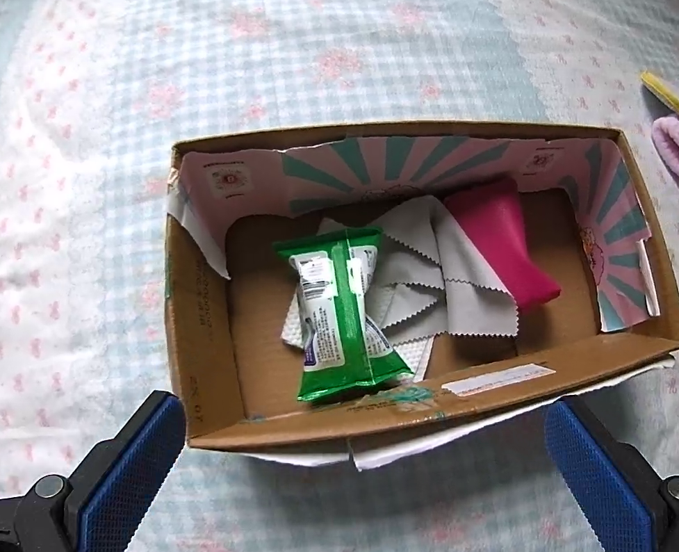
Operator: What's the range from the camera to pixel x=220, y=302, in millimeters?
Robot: Approximately 285mm.
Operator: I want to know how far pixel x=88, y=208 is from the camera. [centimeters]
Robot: Approximately 33.1cm.
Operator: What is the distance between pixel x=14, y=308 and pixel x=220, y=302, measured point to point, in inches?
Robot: Approximately 8.5in.
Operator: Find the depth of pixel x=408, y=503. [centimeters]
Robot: Approximately 27.9cm.
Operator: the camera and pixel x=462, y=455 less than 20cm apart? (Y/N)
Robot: N.
